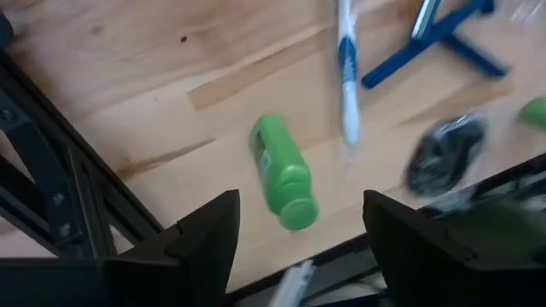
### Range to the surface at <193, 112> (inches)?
8.4 inches

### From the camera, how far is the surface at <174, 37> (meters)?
0.183 meters

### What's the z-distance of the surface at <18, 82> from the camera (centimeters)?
16.7 centimeters

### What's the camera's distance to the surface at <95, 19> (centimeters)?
16.9 centimeters

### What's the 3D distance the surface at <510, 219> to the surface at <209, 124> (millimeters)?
344 millimeters

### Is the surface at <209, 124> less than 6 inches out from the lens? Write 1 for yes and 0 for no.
0

